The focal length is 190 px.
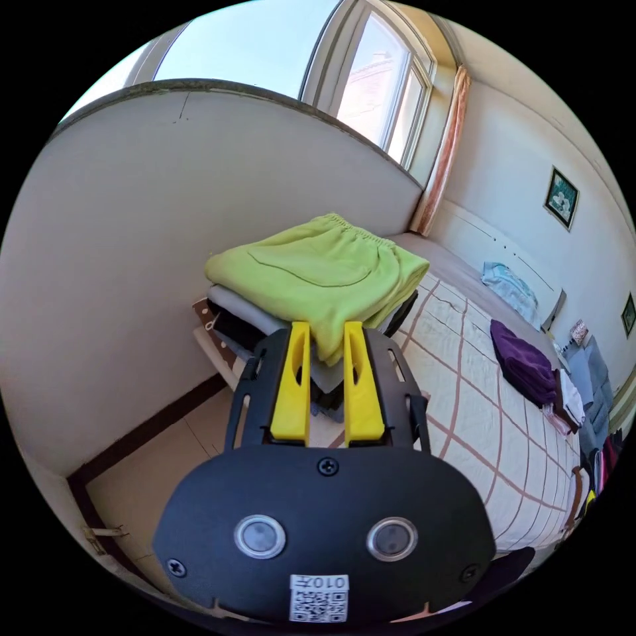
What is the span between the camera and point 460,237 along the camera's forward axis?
5.629 ft

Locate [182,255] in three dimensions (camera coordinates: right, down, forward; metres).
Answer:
(-0.376, -0.187, 0.402)

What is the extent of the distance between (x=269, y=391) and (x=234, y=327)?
0.242 m

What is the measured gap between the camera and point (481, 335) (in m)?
0.638

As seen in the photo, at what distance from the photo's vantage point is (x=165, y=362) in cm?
52.1

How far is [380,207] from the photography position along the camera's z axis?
1.098m

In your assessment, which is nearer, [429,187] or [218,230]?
[218,230]

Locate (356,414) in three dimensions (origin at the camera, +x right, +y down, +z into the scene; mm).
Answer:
(14, 36, 69)

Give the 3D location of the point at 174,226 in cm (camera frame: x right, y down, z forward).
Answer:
(-36.4, -24.4, 33.8)

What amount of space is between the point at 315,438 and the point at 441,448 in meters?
0.264

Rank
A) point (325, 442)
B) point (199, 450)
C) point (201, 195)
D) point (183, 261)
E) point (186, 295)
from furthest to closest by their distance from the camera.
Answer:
point (199, 450)
point (186, 295)
point (183, 261)
point (201, 195)
point (325, 442)

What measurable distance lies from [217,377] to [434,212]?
237.2cm

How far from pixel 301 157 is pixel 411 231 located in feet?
5.996

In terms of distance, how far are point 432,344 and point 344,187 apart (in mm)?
780

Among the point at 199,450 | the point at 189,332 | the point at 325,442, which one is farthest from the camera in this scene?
the point at 199,450

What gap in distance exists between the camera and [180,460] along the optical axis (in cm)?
58.3

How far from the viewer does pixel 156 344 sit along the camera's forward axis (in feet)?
1.515

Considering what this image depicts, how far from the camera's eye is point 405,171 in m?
1.019

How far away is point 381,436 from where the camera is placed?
0.205 feet

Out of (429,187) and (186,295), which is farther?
(429,187)

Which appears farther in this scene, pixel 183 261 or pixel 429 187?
pixel 429 187

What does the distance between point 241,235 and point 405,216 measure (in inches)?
67.96

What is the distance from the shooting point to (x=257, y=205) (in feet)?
1.623
